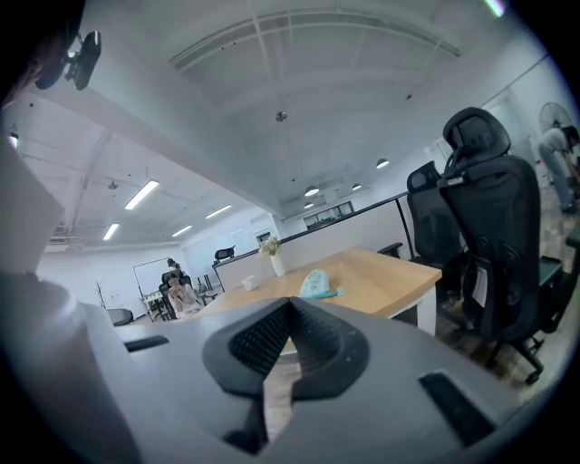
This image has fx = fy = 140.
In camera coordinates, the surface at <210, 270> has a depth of 4.6 m.
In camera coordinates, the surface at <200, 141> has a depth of 1.3 m.
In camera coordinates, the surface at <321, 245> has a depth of 1.1 m.
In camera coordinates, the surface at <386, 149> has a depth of 4.2 m.
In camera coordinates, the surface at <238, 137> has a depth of 2.7 m.
